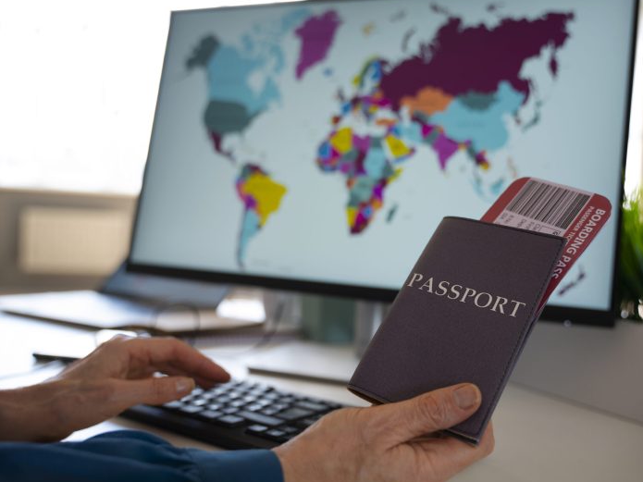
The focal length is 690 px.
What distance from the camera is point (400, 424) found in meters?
0.43

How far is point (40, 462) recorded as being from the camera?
1.24 ft

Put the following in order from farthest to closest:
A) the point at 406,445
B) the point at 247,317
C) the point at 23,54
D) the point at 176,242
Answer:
the point at 23,54, the point at 247,317, the point at 176,242, the point at 406,445

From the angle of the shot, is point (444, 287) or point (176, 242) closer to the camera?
point (444, 287)

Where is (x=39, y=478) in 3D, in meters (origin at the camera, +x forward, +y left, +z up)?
(0.37, 0.15, -0.13)

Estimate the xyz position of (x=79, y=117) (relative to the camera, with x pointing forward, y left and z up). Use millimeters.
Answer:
(3574, 1234, 631)

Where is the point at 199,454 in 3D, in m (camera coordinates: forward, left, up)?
(0.42, 0.07, -0.13)

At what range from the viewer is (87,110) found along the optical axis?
3.58 m

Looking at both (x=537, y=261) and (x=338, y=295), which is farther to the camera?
(x=338, y=295)

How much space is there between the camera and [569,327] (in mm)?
764

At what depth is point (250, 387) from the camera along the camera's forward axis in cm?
70

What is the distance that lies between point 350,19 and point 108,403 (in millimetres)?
562

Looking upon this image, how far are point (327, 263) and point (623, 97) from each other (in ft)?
1.23

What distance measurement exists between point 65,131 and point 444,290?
3.43 metres

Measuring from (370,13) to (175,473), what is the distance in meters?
0.66

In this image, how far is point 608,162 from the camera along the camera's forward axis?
68 cm

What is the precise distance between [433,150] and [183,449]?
1.57 feet

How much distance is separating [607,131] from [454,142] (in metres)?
0.16

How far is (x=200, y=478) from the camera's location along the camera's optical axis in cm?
40

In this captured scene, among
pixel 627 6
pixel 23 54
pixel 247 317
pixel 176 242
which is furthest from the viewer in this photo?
pixel 23 54

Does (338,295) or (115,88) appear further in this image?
(115,88)

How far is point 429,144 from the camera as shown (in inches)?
31.1

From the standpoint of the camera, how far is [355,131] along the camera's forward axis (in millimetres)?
850
